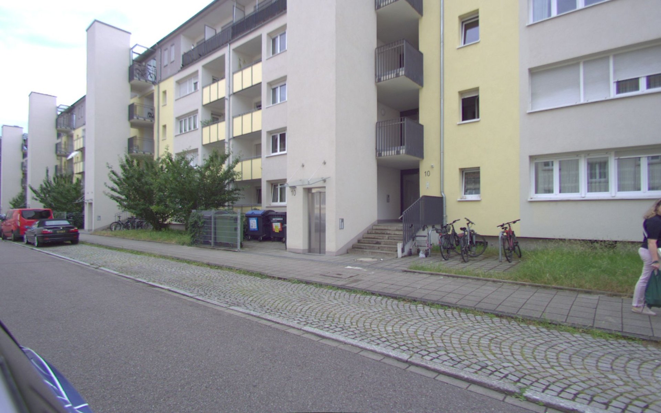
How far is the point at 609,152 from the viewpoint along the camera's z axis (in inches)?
394

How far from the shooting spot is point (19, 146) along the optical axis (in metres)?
60.0

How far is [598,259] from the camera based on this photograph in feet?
25.2

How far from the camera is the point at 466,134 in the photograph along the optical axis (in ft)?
40.4

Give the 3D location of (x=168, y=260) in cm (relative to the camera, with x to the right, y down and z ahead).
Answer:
(-530, 182, 1164)

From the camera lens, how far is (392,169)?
16034 mm

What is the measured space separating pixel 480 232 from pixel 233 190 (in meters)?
12.8

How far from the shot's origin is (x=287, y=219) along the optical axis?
50.1 ft

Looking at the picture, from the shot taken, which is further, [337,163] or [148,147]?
[148,147]

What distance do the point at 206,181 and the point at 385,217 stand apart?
1070 cm

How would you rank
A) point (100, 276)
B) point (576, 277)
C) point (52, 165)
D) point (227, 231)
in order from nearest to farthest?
point (576, 277) < point (100, 276) < point (227, 231) < point (52, 165)

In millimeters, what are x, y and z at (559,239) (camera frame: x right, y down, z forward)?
(7260, 1023, 10643)

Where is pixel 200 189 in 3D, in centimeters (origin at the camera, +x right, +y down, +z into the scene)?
(-648, -79, 1778)

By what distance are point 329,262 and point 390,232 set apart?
112 inches

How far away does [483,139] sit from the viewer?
1197 cm

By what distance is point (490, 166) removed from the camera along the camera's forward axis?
11812mm

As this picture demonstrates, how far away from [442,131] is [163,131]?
23858 millimetres

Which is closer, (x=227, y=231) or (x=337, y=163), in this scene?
(x=337, y=163)

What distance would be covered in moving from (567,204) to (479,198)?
259 centimetres

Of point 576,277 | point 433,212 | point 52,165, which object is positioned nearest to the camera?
point 576,277

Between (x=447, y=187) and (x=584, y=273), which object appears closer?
(x=584, y=273)

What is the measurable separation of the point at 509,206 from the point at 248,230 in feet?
35.9

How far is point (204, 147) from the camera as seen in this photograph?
966 inches
